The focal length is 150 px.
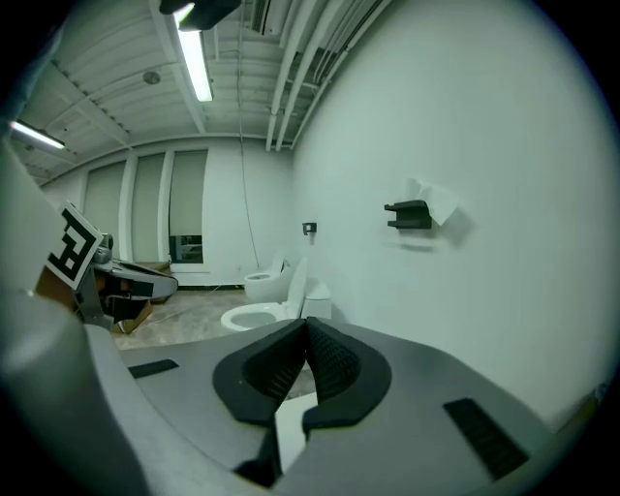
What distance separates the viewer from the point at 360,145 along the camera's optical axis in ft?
2.56

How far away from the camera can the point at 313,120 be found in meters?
1.44

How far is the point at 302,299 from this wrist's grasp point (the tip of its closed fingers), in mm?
744

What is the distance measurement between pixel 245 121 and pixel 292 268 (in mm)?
2368

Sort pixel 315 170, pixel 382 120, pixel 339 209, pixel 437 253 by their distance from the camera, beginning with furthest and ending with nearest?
pixel 315 170 > pixel 339 209 > pixel 382 120 > pixel 437 253

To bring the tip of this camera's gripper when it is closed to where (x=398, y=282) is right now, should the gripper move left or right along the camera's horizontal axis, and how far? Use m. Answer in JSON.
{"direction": "right", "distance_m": 0.419}

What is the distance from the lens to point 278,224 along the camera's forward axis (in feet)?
7.64

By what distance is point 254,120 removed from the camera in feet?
5.81

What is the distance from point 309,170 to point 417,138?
1326 mm

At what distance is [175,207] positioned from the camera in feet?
6.05

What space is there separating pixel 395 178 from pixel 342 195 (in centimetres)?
46.5

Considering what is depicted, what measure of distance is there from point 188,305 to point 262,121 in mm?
2857

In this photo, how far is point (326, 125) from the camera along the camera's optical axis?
3.793 ft

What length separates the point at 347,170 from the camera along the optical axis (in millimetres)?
941

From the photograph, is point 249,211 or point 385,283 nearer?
point 385,283

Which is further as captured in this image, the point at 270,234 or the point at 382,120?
the point at 270,234

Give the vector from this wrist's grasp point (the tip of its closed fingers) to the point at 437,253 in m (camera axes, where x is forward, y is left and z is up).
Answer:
(0.326, -0.479, 0.032)

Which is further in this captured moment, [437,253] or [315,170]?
[315,170]

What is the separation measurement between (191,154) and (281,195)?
1.76 m

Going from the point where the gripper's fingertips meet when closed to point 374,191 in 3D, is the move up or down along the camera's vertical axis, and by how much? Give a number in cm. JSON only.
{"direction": "up", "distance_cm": 35.7}

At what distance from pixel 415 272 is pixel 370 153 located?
677 mm

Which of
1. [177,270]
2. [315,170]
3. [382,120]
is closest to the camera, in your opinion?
[382,120]

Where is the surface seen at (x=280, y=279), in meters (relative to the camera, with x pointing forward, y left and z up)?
(1.701, 0.331, -0.381)

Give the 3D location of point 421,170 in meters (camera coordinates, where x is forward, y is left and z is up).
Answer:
(0.458, -0.454, 0.310)

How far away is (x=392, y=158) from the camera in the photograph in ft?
1.91

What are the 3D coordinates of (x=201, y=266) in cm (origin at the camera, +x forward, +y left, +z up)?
(201.0, 167.9, -30.7)

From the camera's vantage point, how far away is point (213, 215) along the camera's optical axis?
2023 mm
